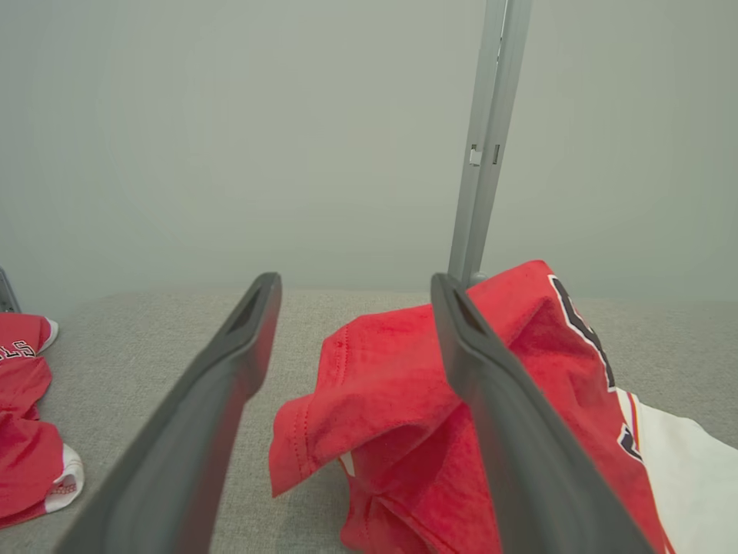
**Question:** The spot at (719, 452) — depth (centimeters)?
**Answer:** 26.9cm.

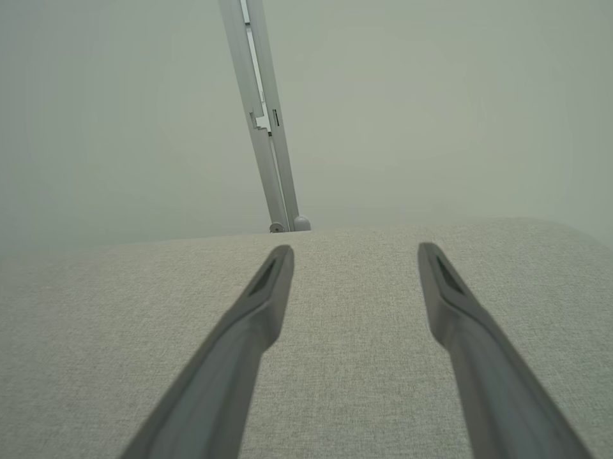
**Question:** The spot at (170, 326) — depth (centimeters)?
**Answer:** 32.3cm.

